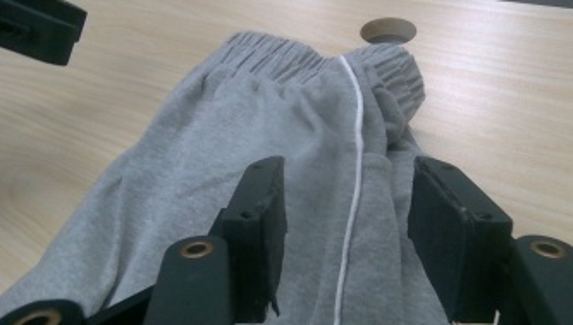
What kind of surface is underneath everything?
A light wood-grain tabletop
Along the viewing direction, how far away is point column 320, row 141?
Roughly 17.7 cm.
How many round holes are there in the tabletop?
There is one round hole in the tabletop.
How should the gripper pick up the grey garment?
Pinch a fold of the soft fabric firmly between the fingers and lift slowly so it doesn't slip or snag.
